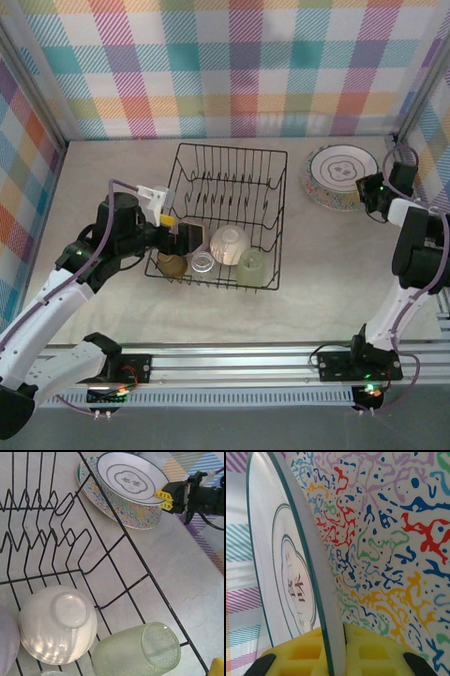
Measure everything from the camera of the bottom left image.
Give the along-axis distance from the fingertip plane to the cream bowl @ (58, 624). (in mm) Around 153 mm forward.
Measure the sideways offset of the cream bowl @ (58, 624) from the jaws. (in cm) About 4.6 cm left, I think.
